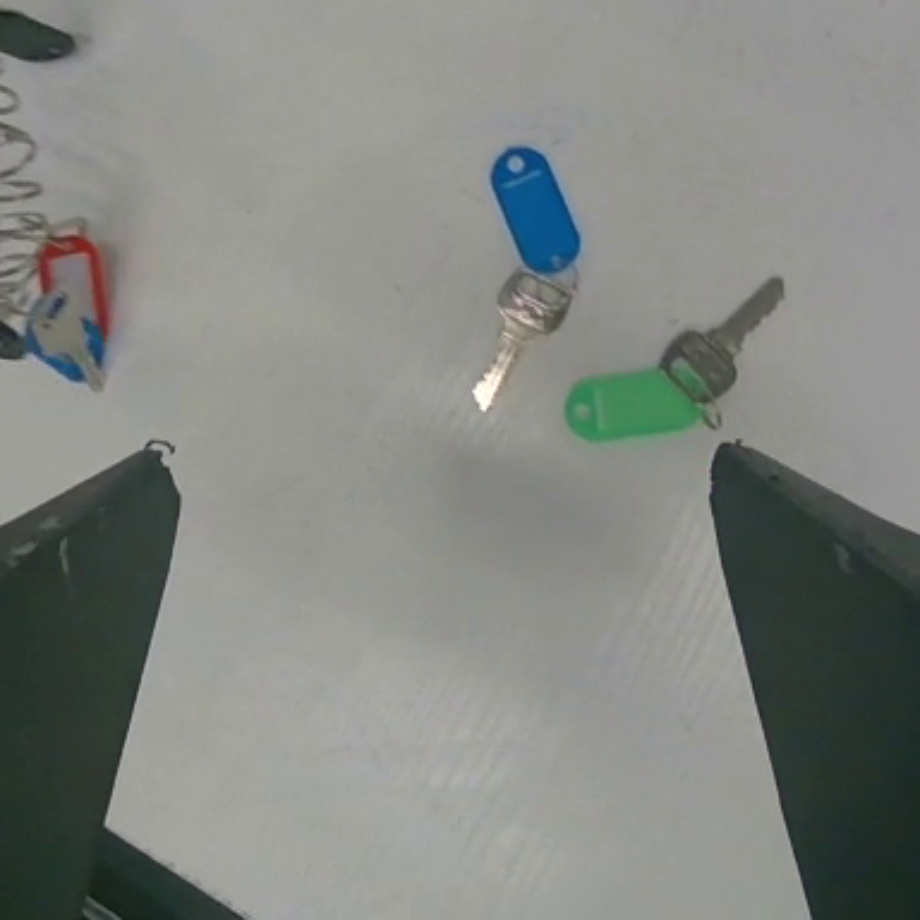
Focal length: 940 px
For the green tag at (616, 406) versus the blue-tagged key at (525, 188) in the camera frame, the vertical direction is down.
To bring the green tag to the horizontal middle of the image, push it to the left.
